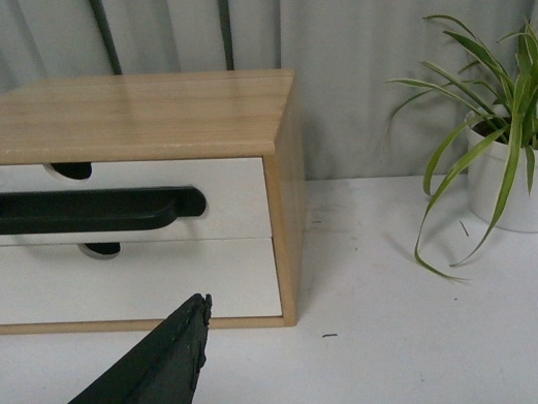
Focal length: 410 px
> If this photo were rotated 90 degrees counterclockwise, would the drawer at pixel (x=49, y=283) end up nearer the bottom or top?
Bottom.
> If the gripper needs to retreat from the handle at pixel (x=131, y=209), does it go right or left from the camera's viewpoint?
Right.
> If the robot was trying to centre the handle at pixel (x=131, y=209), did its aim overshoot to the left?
No.
